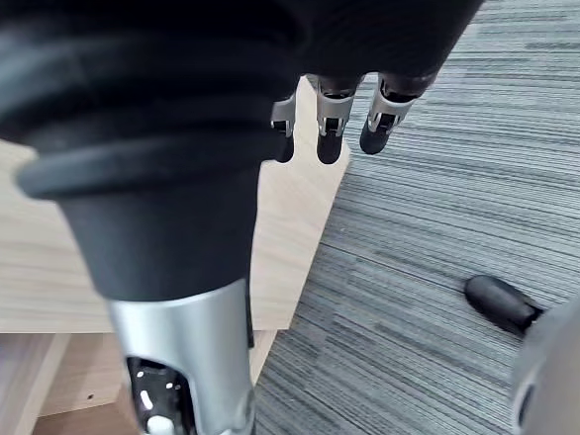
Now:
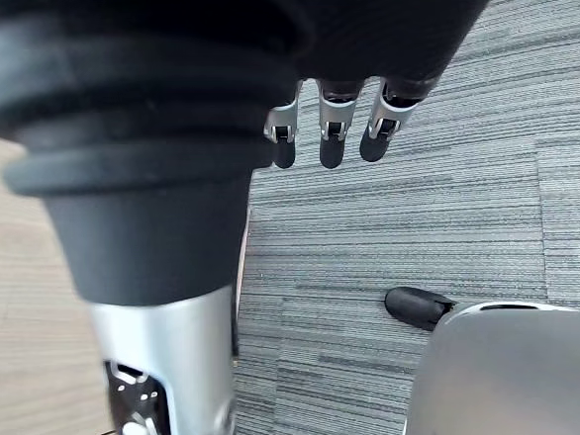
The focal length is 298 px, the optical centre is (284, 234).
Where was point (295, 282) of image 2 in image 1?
[374, 246]
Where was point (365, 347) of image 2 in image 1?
[430, 332]
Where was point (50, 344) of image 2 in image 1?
hidden
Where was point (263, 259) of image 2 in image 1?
[348, 215]
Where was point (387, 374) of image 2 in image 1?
[444, 364]
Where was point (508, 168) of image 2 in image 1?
out of view
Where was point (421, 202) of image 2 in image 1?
[552, 202]
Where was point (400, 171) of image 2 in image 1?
[539, 161]
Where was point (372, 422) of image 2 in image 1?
[412, 401]
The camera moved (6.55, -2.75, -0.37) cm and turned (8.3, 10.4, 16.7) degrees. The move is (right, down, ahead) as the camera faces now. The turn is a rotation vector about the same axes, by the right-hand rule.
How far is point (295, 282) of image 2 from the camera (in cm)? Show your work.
Same point in image 1: (374, 246)
Lens distortion: small
Corrected for the turn = (374, 246) rotated by (-8.3, -10.4, -16.7) degrees = (325, 270)
Parallax in x = 325 - 295 = 30 px
Pixels from centre = 325 - 284 = 41 px
Depth = (focal length × move right - pixels from centre × move ahead) / parallax = (298 × 6.55 - 41 × (-0.37)) / 30 = (1951.9 - (-15.17)) / 30 = 1967.07 / 30 = 65.6 cm
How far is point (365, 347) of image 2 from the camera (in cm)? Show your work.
Same point in image 1: (430, 332)
Lens distortion: small
Corrected for the turn = (430, 332) rotated by (-8.3, -10.4, -16.7) degrees = (400, 334)
Parallax in x = 400 - 365 = 35 px
Pixels from centre = 400 - 284 = 116 px
Depth = (focal length × move right - pixels from centre × move ahead) / parallax = (298 × 6.55 - 116 × (-0.37)) / 35 = (1951.9 - (-42.92)) / 35 = 1994.82 / 35 = 57.0 cm
